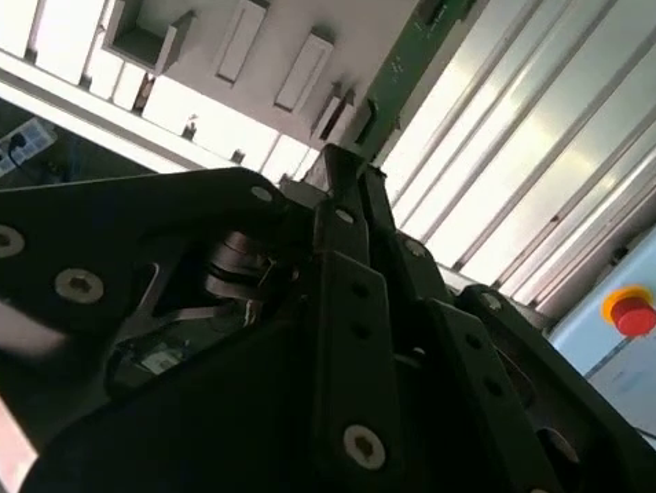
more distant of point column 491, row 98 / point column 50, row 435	Point column 491, row 98
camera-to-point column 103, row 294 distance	72 millimetres
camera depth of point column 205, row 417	67 millimetres
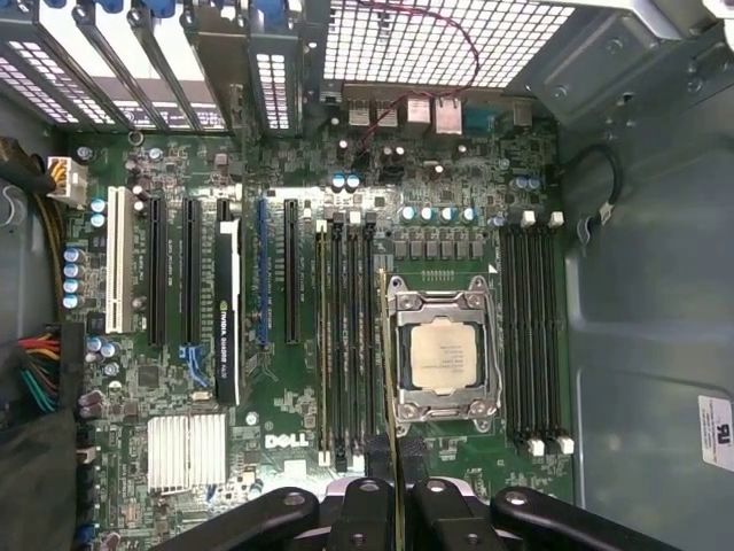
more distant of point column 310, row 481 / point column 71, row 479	Point column 310, row 481
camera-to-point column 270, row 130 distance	281 millimetres
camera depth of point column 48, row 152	264 millimetres
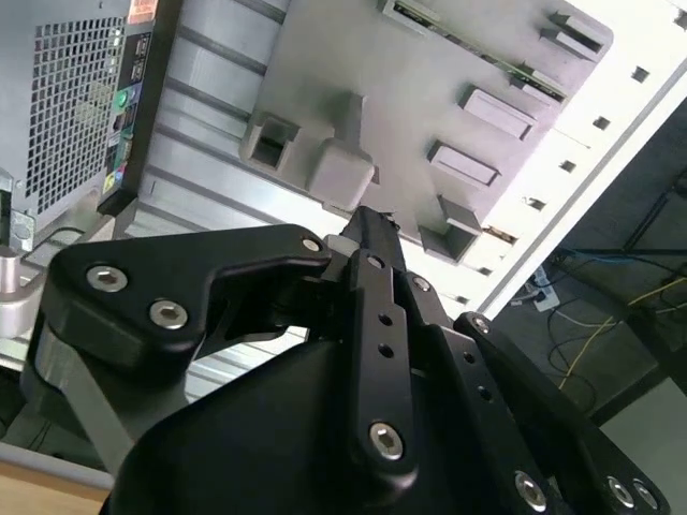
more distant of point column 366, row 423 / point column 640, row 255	Point column 640, row 255
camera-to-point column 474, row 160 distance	339 millimetres
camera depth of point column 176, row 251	86 millimetres
